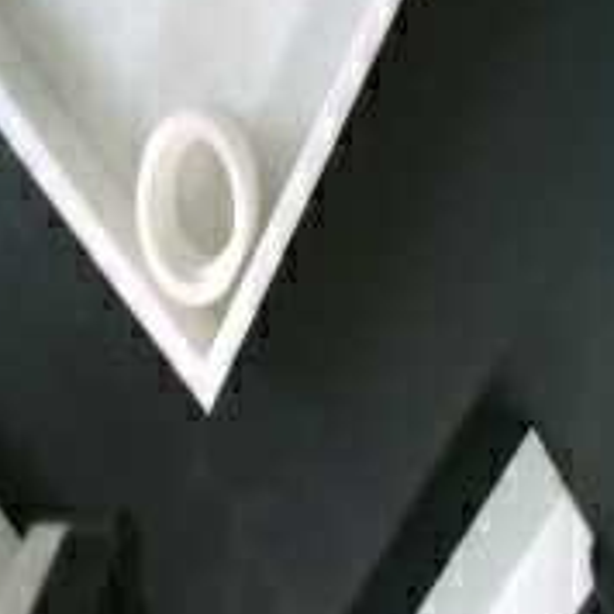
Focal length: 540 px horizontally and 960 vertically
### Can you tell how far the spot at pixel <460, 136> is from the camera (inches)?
7.1 inches.

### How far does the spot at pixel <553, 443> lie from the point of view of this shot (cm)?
19.3 centimeters.

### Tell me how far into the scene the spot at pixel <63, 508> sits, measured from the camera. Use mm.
204 millimeters.

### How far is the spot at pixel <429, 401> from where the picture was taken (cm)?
19.3 centimeters.

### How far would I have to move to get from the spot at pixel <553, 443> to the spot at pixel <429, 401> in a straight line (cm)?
4.6 centimeters.

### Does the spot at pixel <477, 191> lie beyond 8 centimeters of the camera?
Yes.

